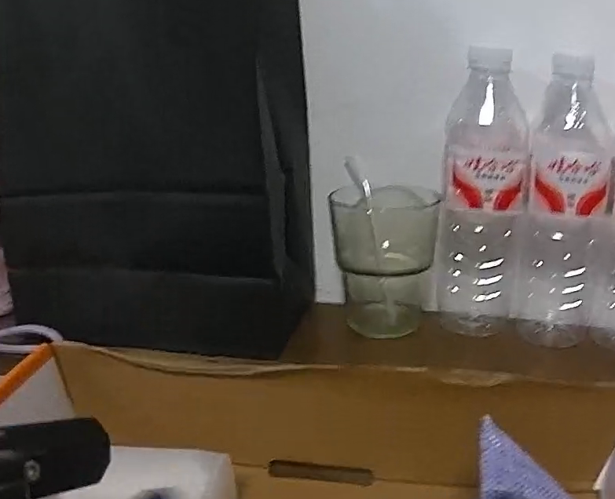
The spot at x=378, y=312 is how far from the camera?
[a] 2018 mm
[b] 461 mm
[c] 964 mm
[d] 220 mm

[b]

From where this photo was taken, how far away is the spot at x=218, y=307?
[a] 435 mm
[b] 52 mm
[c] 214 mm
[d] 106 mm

[a]

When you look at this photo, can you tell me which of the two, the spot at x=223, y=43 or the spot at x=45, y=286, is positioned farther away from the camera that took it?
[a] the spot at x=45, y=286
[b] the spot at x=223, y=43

[a]

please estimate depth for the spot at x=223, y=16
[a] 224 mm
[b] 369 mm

[b]

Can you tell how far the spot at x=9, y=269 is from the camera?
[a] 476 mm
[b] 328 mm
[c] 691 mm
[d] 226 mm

[a]

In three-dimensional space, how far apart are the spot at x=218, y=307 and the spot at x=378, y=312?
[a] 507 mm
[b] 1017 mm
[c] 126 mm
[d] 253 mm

[c]

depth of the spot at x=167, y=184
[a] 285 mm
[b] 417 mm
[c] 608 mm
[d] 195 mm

[b]

